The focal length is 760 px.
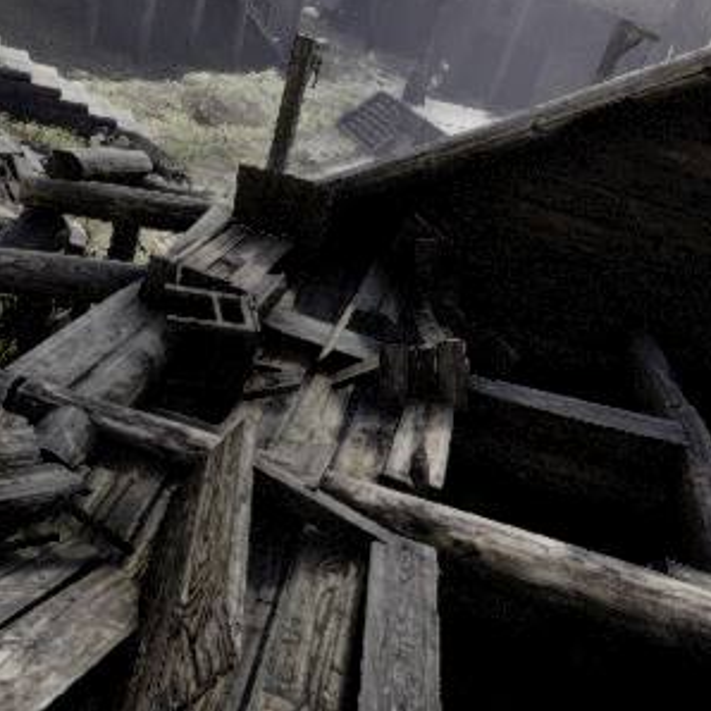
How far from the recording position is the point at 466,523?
465 centimetres

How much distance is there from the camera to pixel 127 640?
3.30 metres

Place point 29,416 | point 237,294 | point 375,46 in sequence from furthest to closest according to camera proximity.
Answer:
point 375,46 > point 237,294 > point 29,416

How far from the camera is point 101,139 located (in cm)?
1909

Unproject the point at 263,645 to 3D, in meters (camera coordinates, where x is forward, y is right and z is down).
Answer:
(3.64, -0.45, 1.40)

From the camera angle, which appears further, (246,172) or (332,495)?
(246,172)

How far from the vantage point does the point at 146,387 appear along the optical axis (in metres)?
5.24

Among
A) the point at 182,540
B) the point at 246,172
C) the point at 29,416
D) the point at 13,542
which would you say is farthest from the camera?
the point at 246,172

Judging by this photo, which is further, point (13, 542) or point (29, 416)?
point (29, 416)

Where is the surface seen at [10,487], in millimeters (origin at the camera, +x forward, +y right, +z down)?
(3334, -1533, 589)

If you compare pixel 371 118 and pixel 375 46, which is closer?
pixel 371 118

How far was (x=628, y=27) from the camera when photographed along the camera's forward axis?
19.9m

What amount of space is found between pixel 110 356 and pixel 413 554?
8.06 ft

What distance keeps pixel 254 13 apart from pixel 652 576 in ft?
112

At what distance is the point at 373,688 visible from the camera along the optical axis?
3.45 metres

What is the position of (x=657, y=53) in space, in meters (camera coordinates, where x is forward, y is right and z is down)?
(40.00, 15.46, -15.50)

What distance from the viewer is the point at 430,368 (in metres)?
5.89

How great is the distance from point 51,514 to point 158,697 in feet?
5.39

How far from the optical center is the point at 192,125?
26.3 metres

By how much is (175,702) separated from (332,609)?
141 cm

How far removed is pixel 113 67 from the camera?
2907cm

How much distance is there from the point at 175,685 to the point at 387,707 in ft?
3.75

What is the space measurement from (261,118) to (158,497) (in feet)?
82.7
